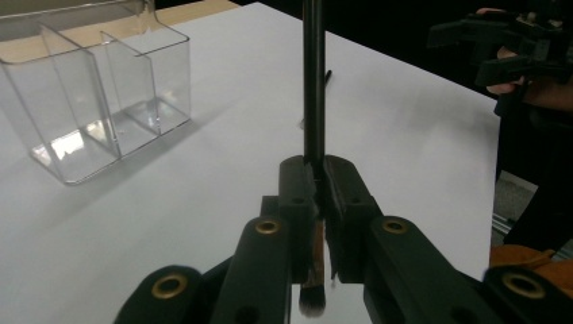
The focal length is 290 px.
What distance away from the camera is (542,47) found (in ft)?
0.88

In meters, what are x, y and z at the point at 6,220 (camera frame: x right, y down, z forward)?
(-0.188, 0.039, 0.195)

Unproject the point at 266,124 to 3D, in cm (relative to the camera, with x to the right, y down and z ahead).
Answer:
(-2.2, -4.1, 32.5)

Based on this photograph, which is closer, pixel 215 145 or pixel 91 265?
pixel 91 265

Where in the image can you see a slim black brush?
(312, 81)

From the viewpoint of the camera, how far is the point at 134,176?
24.1 cm

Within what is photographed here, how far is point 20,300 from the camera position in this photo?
166mm

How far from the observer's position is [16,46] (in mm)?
195

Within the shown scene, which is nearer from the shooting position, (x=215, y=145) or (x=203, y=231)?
(x=203, y=231)

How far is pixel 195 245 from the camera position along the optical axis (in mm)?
209

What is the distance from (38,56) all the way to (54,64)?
0.209 ft

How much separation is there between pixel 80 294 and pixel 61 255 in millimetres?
32

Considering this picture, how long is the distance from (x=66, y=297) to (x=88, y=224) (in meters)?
0.05

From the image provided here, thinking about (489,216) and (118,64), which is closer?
(118,64)

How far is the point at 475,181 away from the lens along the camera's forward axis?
1.056 feet

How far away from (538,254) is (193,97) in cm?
42.7

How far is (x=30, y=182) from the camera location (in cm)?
21.8

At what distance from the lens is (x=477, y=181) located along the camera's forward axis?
32.2 centimetres
